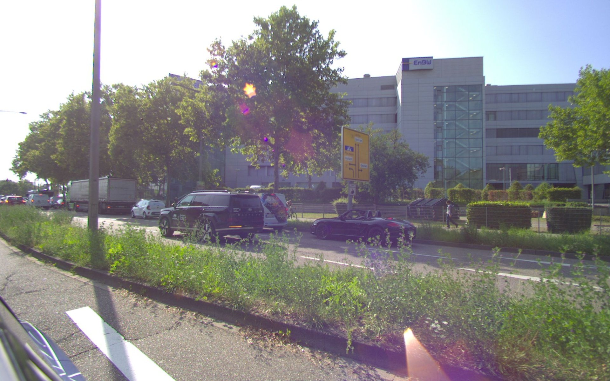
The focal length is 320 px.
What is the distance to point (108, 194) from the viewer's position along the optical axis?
29260 millimetres

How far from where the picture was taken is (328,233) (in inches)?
486

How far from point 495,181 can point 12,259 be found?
251 feet

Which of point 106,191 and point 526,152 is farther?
point 526,152

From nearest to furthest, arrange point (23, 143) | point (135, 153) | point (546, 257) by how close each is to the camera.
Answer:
point (546, 257)
point (135, 153)
point (23, 143)

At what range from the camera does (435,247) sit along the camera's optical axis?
11.2 metres

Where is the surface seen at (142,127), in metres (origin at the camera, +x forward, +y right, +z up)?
(29.57, -14.72, 5.64)

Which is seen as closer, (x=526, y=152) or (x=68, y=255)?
(x=68, y=255)

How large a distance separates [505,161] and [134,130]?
70042 millimetres

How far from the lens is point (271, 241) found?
11.8 meters

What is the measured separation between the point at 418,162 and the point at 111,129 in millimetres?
30724

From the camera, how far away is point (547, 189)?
37.3m

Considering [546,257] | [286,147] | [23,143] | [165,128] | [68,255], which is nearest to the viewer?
[68,255]

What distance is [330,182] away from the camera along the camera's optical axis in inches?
2582

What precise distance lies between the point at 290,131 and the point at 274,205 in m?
11.7

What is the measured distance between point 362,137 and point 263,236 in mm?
9205

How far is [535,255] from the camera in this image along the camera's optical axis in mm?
9523

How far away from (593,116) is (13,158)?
9749 centimetres

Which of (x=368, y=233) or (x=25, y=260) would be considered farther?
(x=368, y=233)

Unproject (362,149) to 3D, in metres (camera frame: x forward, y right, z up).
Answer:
(17.37, 3.44, 2.11)

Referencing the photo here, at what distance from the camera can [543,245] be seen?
9788 millimetres

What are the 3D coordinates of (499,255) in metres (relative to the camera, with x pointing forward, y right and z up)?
(9.46, 5.95, -1.90)

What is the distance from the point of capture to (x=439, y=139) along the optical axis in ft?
208
